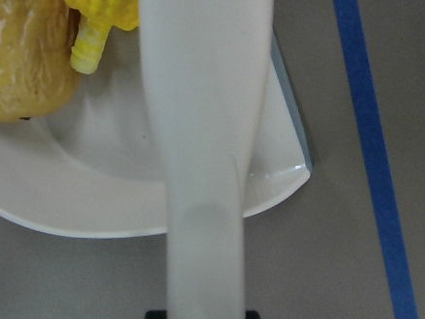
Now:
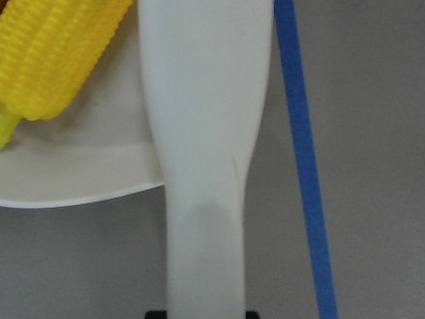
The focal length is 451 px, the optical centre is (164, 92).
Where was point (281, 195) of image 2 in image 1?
[342, 182]
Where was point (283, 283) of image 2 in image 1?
[348, 289]
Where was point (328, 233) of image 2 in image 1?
[402, 229]
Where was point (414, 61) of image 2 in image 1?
out of view
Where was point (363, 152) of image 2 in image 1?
out of view
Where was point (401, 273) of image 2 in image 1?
out of view
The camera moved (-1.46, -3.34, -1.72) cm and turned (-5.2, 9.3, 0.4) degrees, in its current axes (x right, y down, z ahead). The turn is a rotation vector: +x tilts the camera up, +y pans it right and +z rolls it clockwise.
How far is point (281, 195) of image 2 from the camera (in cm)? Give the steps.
Same point in image 1: (342, 182)
Lens distortion: small
Without the rotation = (342, 182) rotated by (5.2, -9.3, -0.4) degrees = (260, 136)
Disparity in y = 136 - 195 = -59 px
Pixels from centre = 136 - 92 = 44 px
Depth = (focal length * move down - pixels from centre * move ahead) / disparity = (451 * (-3.34) - 44 * (-1.72)) / (-59) = (-1506.34 - (-75.68)) / (-59) = -1430.66 / (-59) = 24.2 cm
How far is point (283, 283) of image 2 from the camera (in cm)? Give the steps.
Same point in image 1: (348, 289)
Lens distortion: small
Without the rotation = (348, 289) rotated by (5.2, -9.3, -0.4) degrees = (264, 233)
Disparity in y = 233 - 283 = -50 px
Pixels from centre = 233 - 92 = 141 px
Depth = (focal length * move down - pixels from centre * move ahead) / disparity = (451 * (-3.34) - 141 * (-1.72)) / (-50) = (-1506.34 - (-242.52)) / (-50) = -1263.82 / (-50) = 25.3 cm
